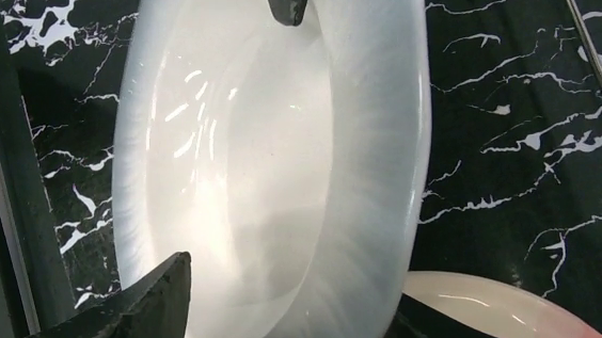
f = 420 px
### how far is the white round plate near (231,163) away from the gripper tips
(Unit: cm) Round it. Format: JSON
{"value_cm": 5}

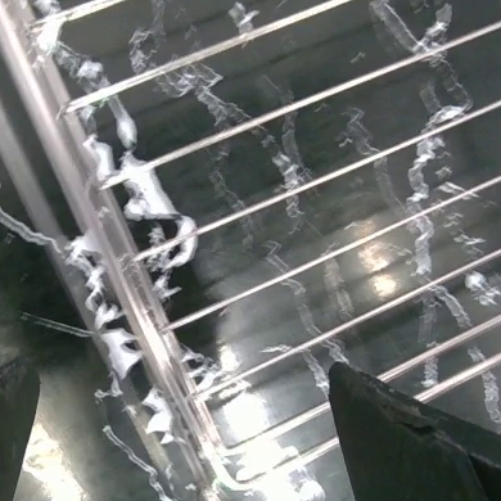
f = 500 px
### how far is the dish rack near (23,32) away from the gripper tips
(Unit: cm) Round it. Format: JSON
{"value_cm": 15}

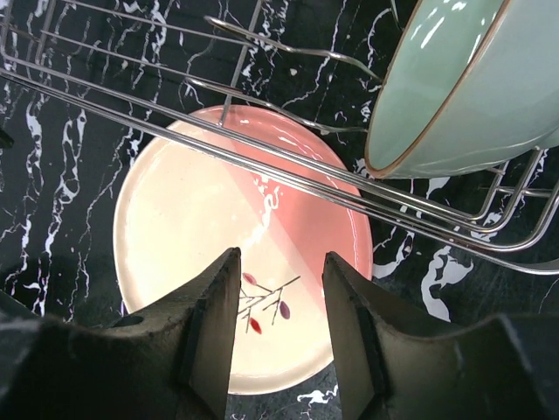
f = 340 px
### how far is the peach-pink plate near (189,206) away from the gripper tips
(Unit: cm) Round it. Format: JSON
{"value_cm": 14}

